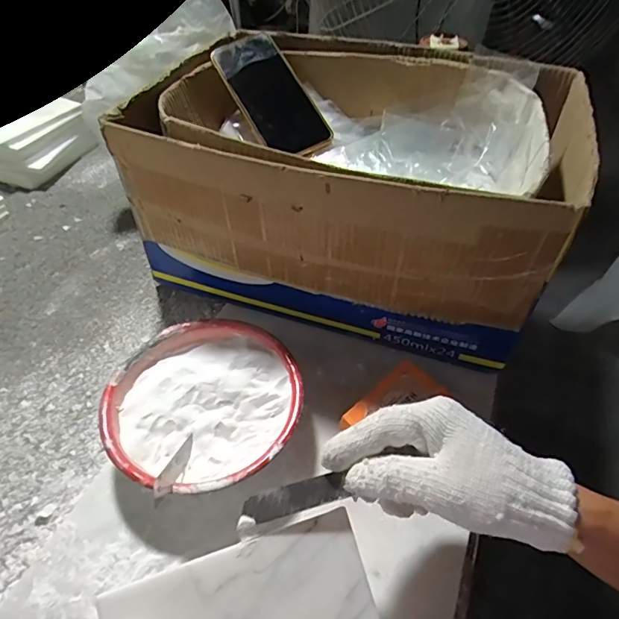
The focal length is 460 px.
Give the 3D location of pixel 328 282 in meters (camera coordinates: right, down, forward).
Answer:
(0.018, -0.026, 0.438)

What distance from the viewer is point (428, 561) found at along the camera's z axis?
1.161 feet

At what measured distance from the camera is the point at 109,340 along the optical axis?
20.11 inches

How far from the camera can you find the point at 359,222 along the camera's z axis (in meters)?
0.373

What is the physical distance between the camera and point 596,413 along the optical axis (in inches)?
48.67

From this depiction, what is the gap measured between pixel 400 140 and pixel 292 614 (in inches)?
18.25

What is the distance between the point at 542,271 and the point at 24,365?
0.515m

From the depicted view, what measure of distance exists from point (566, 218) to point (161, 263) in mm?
409

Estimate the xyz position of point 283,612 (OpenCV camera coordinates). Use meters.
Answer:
(-0.016, 0.180, 0.272)

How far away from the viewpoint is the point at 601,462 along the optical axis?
1.185 m

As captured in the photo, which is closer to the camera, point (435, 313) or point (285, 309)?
point (435, 313)

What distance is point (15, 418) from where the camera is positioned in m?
0.449

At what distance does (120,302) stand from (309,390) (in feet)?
0.864

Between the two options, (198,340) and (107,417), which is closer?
(107,417)

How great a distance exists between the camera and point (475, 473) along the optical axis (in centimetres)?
26.1

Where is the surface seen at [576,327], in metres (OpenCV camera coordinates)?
(0.795, 0.054, 1.361)

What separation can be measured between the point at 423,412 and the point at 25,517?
34.3 centimetres

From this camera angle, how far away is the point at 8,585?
13.76 inches

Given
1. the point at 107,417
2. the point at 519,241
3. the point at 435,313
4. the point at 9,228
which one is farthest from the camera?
the point at 9,228

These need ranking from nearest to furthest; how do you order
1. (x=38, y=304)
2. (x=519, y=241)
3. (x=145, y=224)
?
(x=519, y=241) < (x=145, y=224) < (x=38, y=304)

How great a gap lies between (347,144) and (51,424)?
423 mm

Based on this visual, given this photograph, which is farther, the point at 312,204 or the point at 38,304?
the point at 38,304

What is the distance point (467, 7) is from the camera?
101.5cm
